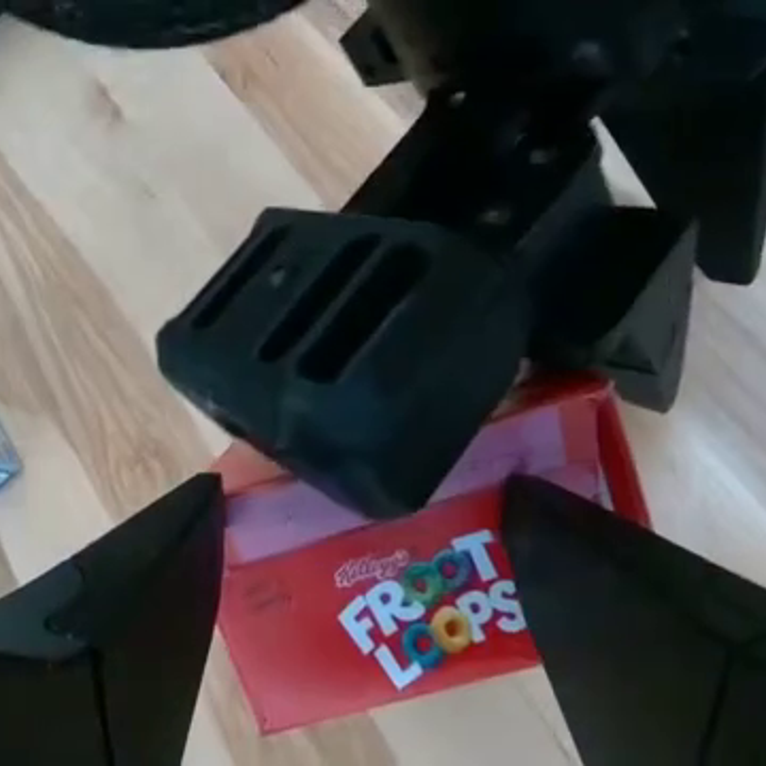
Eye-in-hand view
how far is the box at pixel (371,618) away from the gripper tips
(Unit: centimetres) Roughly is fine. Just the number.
2
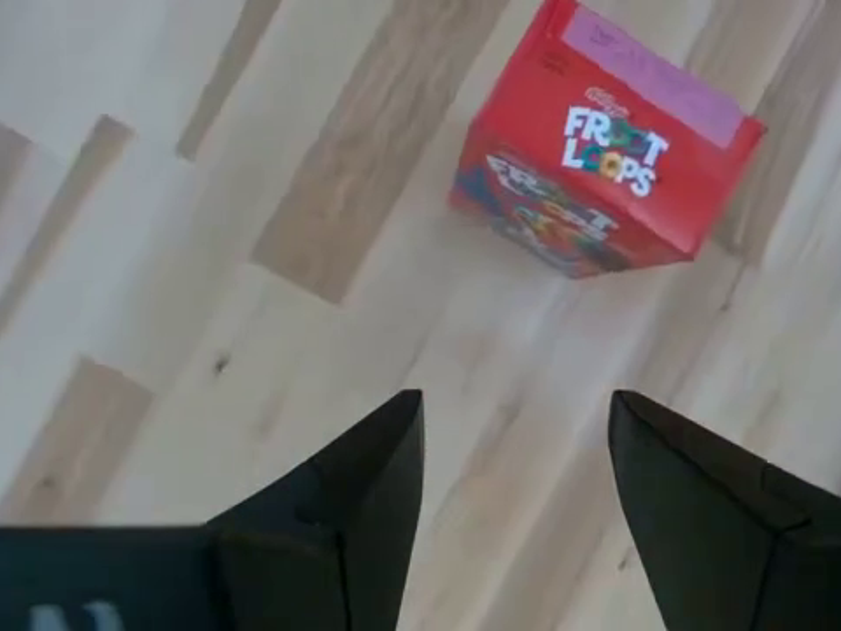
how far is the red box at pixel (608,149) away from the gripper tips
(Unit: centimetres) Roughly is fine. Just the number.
8
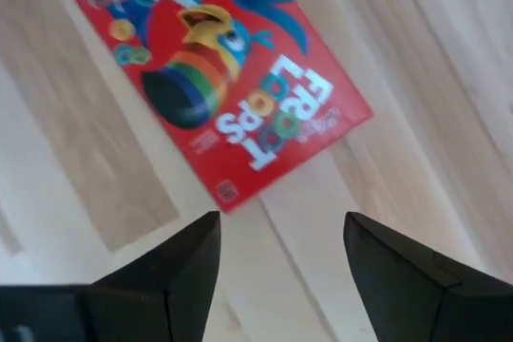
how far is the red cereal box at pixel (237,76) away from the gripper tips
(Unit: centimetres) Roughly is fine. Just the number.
6
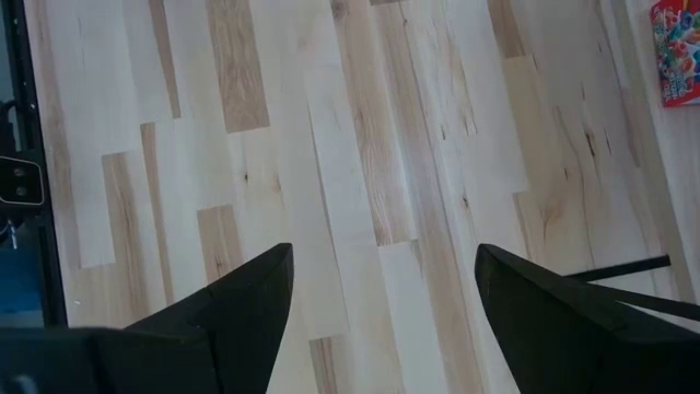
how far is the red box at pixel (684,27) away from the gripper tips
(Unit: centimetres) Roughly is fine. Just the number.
27
